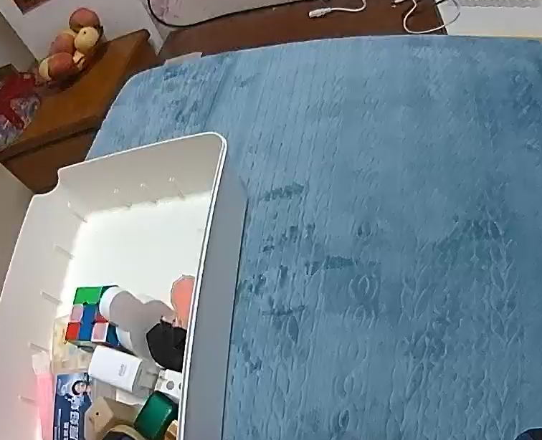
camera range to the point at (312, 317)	0.376 m
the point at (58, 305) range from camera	0.473 m
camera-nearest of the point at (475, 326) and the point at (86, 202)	the point at (475, 326)
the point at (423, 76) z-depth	0.502 m
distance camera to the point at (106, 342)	0.368 m
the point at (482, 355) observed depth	0.312 m
